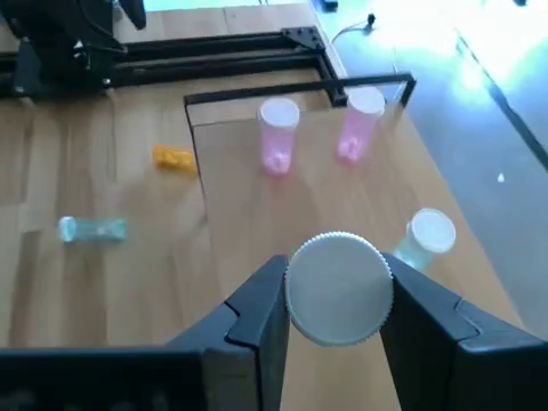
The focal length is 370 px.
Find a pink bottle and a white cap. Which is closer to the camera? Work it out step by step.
Pink bottle: pixel (367, 104), depth ≈ 26.3 cm
White cap: pixel (339, 283), depth ≈ 8.9 cm
Depths: 8.9 < 26.3
Closer to the camera: white cap
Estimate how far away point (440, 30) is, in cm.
219.4
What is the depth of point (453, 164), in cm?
164.8
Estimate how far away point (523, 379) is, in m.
0.045
